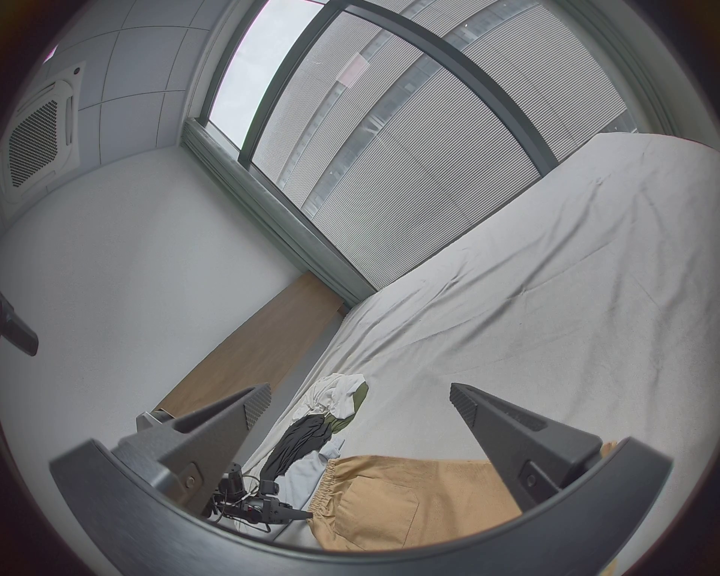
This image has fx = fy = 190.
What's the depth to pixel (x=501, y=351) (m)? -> Approx. 0.303 m
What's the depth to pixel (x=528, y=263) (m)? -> Approx. 0.393 m
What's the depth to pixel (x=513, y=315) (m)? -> Approx. 0.335 m
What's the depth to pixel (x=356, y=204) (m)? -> Approx. 1.243 m
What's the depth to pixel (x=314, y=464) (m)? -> Approx. 0.390 m
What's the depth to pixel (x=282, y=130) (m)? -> Approx. 1.116 m
